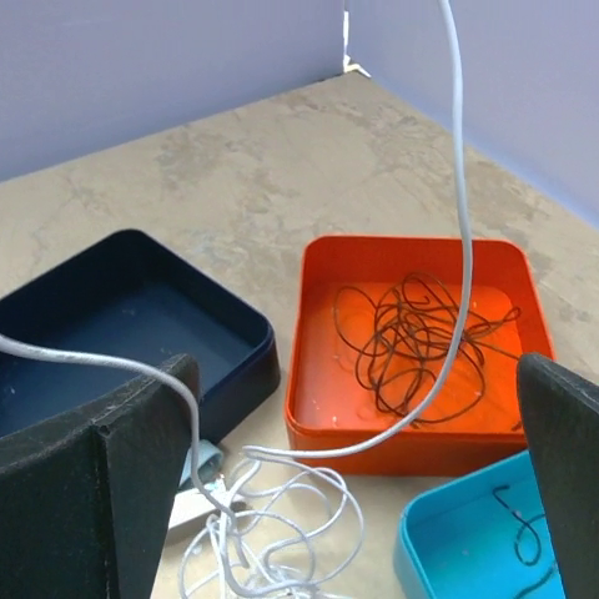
### Moving sideways, through which edge could the orange tray at x=423, y=442 leave the frame after the shorter trip: right or left?
(A) left
(B) right
B

### If you were aiming the camera, would you swing it left or right to put the blue tray at x=471, y=554 dead centre?
(A) right
(B) left
A

